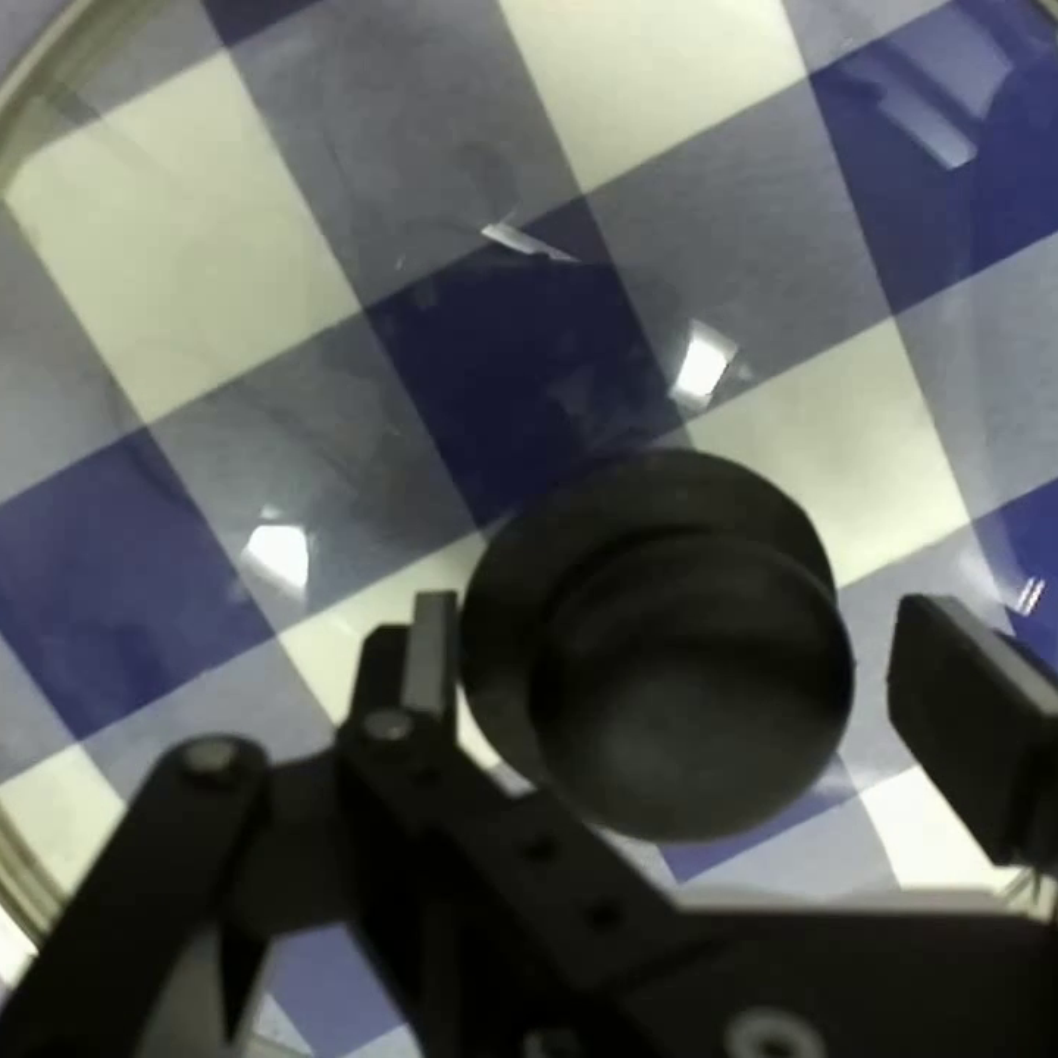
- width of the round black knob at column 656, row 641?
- 0.055 m
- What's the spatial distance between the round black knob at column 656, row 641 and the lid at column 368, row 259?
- 0.080 m
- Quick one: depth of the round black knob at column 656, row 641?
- 0.144 m
